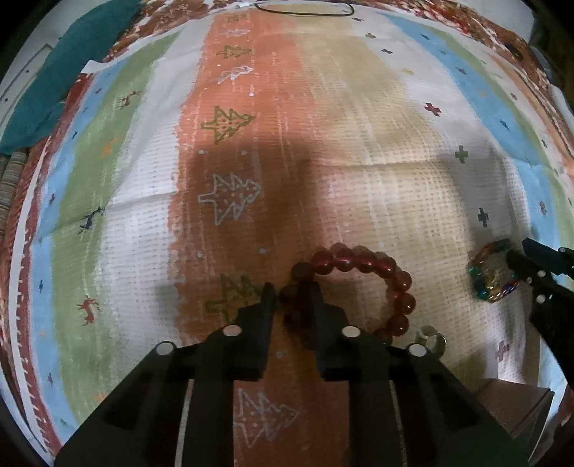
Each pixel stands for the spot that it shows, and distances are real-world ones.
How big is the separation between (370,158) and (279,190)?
69 millimetres

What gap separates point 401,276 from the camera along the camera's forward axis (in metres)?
0.12

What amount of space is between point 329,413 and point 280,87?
0.796 feet

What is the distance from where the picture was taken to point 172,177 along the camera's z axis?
0.14m

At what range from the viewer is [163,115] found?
0.16 m

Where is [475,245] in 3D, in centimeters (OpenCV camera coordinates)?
(13.6, 0.6, 12.1)

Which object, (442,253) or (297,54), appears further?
(297,54)

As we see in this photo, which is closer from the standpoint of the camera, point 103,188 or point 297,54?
point 103,188

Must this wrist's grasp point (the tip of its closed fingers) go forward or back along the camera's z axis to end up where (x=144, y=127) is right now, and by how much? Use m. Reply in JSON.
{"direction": "forward", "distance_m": 0.026}

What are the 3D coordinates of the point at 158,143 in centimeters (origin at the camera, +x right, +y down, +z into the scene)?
(-11.0, -7.8, 14.7)

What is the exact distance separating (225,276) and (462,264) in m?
0.16

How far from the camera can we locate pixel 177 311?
4.43 inches

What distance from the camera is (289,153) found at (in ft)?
0.47

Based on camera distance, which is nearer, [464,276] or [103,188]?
[464,276]

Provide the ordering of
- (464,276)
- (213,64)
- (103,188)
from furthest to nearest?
(213,64), (103,188), (464,276)

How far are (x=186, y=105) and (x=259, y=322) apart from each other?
0.19 meters

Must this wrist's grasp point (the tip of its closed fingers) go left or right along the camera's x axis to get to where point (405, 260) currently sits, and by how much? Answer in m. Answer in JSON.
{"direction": "right", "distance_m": 0.070}

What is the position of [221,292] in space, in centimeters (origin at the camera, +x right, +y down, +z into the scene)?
(-3.9, 3.1, 11.6)

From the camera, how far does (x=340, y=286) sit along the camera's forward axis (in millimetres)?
118

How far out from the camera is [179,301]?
11.4cm

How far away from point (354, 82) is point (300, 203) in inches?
5.49

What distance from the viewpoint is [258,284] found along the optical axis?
0.12 meters

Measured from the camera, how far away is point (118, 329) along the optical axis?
0.11 metres

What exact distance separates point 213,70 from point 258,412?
0.29 metres

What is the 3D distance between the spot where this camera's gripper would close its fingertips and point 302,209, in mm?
52

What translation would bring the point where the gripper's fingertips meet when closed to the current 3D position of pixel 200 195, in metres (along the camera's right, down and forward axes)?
(-0.058, -0.062, 0.003)

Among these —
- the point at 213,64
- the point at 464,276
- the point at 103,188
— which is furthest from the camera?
the point at 213,64
